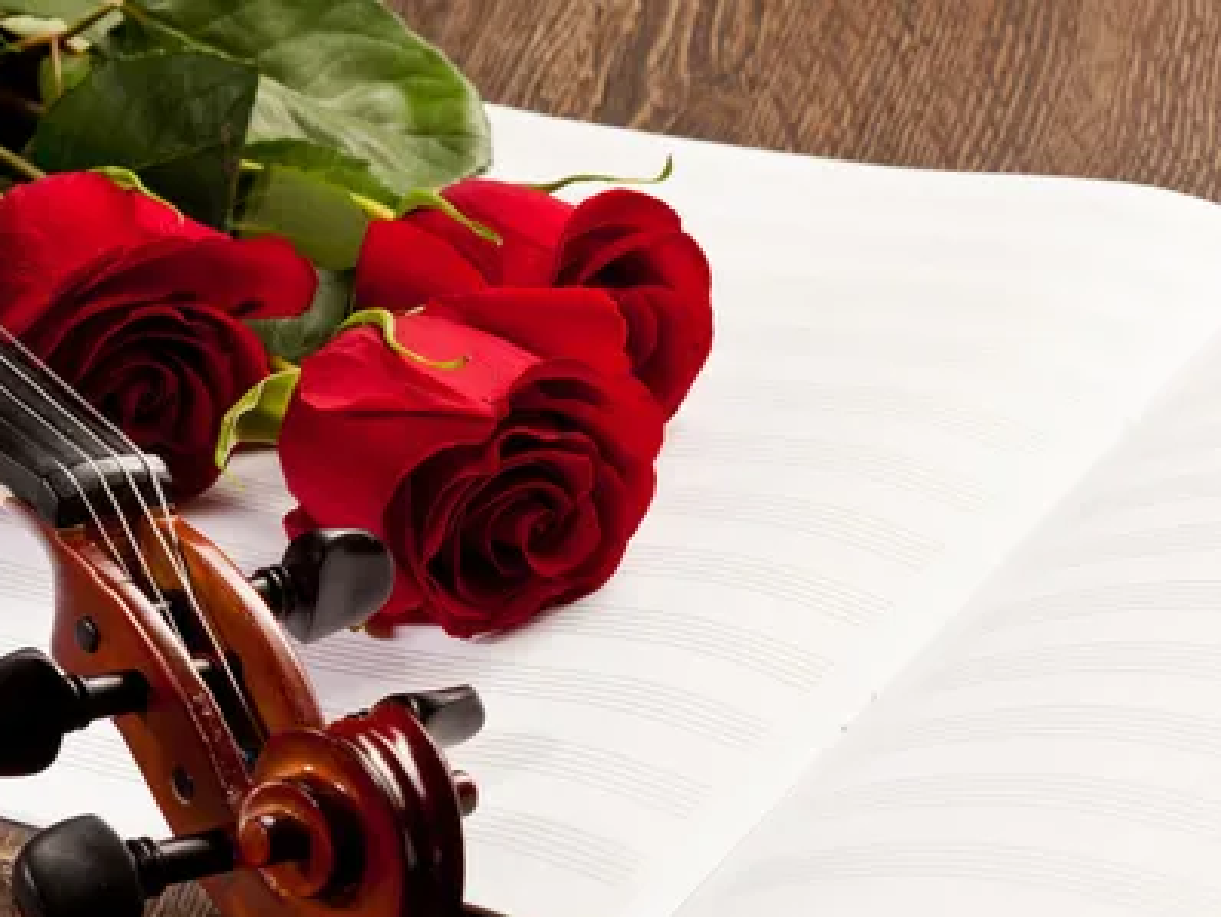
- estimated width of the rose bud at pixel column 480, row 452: 6.8 centimeters
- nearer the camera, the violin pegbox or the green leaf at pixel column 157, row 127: The violin pegbox
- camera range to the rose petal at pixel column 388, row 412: 77.7 centimeters
